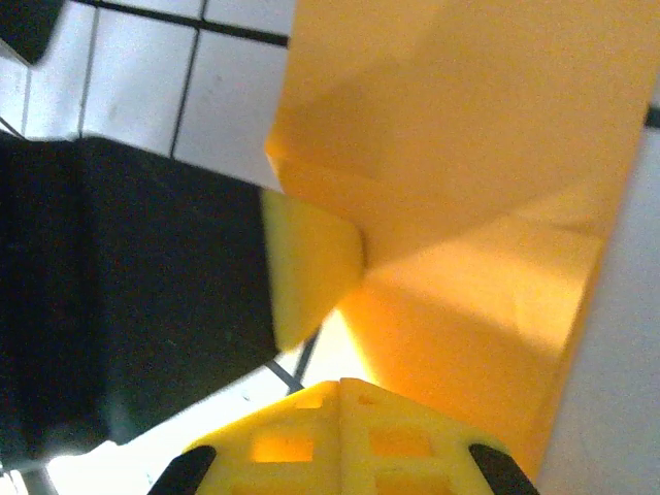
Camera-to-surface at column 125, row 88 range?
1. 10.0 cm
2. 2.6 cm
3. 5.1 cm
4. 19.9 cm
4. 19.9 cm
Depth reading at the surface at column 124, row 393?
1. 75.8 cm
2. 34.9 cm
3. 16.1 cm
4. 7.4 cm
4. 7.4 cm
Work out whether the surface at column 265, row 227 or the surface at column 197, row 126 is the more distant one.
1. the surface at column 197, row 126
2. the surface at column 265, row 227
1. the surface at column 197, row 126
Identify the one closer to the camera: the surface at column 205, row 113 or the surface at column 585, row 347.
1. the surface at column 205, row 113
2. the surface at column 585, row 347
2. the surface at column 585, row 347
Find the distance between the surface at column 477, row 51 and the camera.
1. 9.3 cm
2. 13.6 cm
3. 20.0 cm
1. 9.3 cm
